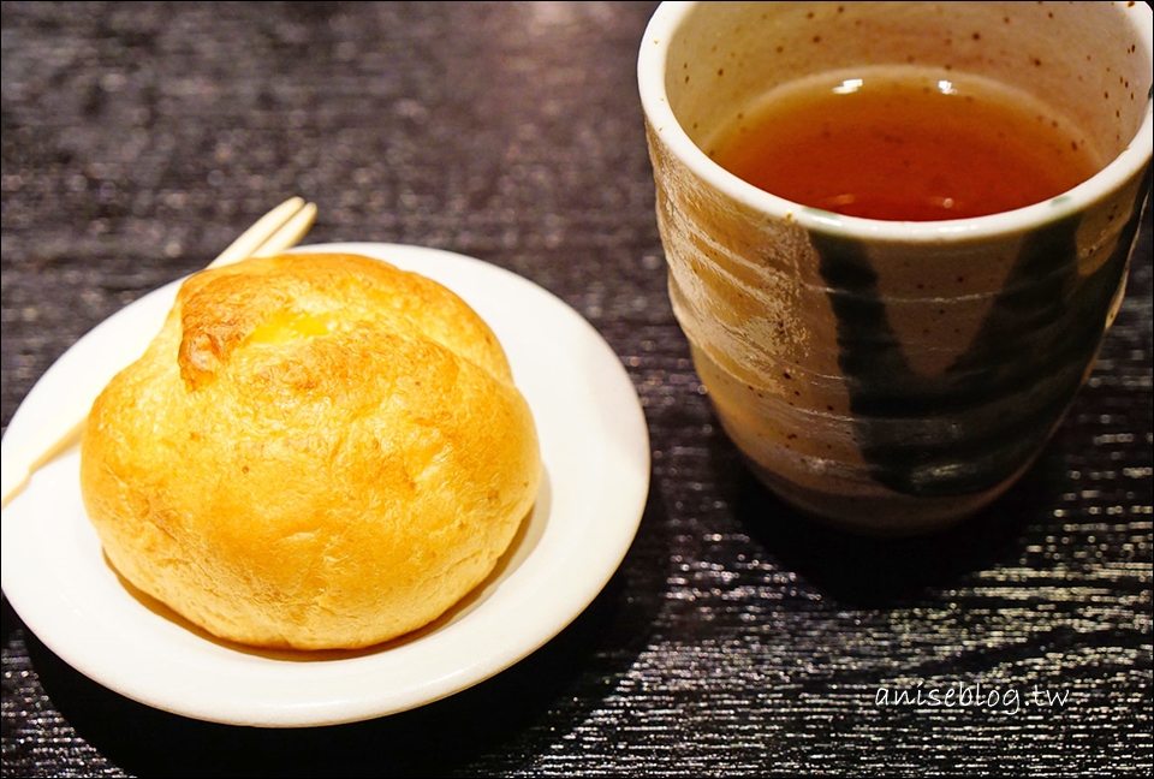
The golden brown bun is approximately 71 millimetres in width.
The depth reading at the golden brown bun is 262 millimetres.
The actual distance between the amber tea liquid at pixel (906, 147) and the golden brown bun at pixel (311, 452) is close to 111 millimetres.
